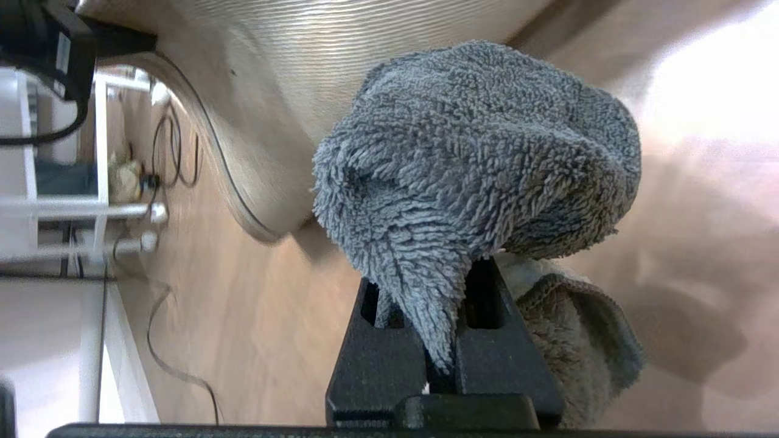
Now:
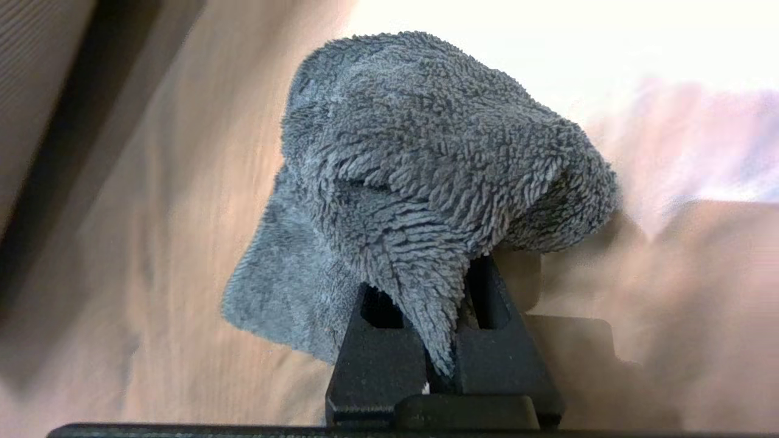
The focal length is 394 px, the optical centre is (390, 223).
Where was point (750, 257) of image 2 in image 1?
[746, 306]
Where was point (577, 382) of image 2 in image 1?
[649, 339]
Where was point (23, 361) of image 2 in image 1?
[325, 247]
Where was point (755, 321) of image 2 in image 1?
[741, 333]
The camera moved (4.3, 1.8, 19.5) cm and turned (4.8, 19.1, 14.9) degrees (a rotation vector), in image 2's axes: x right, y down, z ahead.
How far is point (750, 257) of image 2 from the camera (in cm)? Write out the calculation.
Match in image 1: (746, 306)
Lens distortion: small
Corrected for the turn = (746, 306) rotated by (-4.8, -19.1, -14.9) degrees = (571, 259)
Parallax in x = 571 - 750 = -179 px
Pixels from centre = 571 - 390 = 181 px
Depth = (focal length * move right - pixels from centre * move ahead) / parallax = (394 * 4.3 - 181 * 19.5) / (-179) = (1694.2 - 3529.5) / (-179) = -1835.3 / (-179) = 10.3 cm
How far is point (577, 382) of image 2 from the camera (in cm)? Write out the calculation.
Match in image 1: (649, 339)
Lens distortion: small
Corrected for the turn = (649, 339) rotated by (-4.8, -19.1, -14.9) degrees = (515, 309)
Parallax in y = 309 - 382 = -73 px
Pixels from centre = 309 - 223 = 86 px
Depth = (focal length * move down - pixels from centre * move ahead) / parallax = (394 * 1.8 - 86 * 19.5) / (-73) = (709.2 - 1677) / (-73) = -967.8 / (-73) = 13.3 cm
